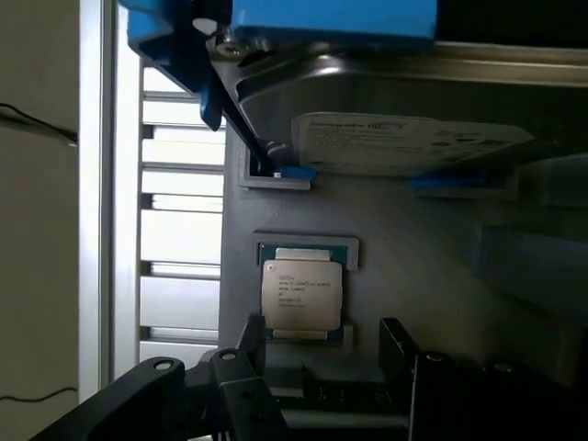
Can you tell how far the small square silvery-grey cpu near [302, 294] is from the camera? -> The depth is 185 mm.
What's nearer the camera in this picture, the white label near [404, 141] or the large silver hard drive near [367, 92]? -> The large silver hard drive is closer to the camera.
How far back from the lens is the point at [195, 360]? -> It's 211 mm away.
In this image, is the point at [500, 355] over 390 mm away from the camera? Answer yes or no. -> No
